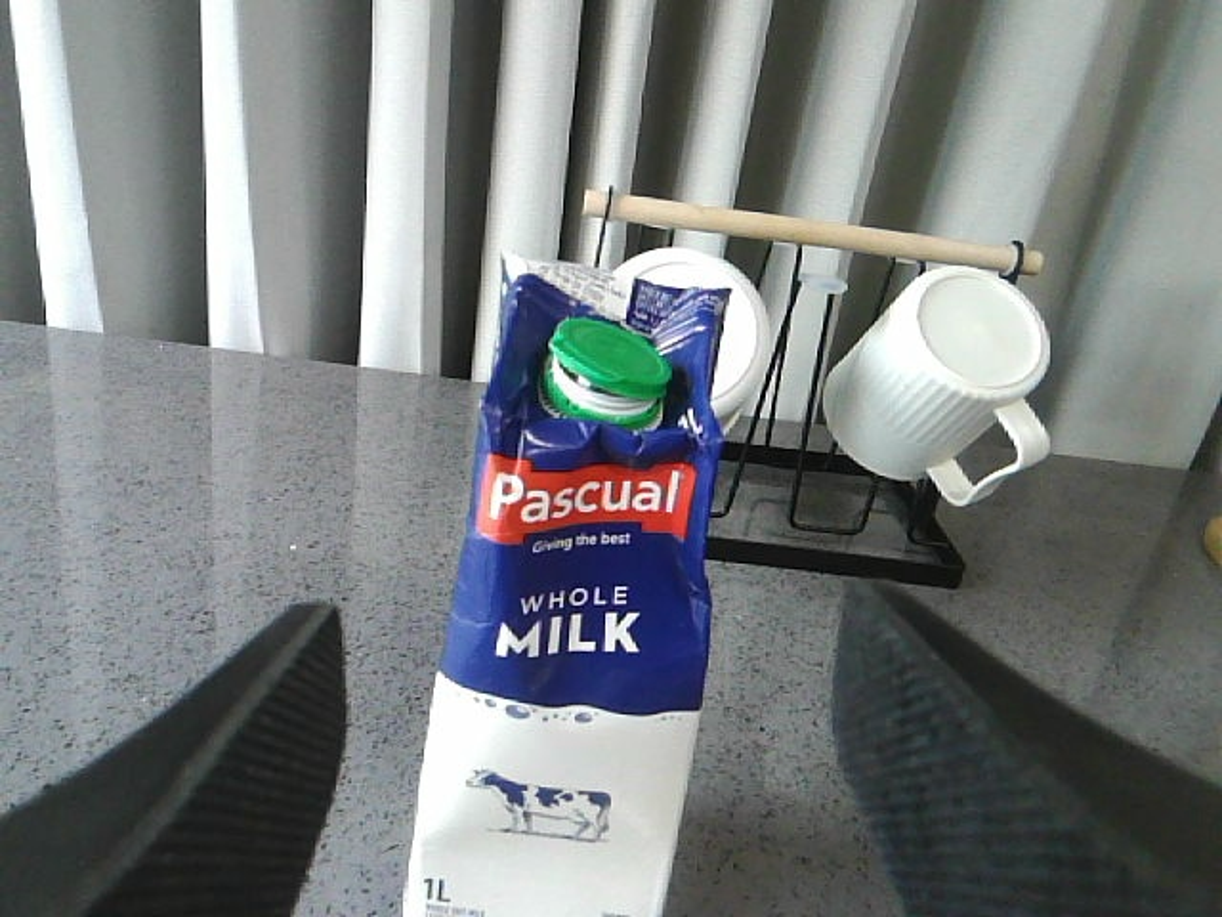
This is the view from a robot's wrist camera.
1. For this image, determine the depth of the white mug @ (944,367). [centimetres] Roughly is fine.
44 cm.
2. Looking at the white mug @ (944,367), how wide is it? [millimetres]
98 mm.
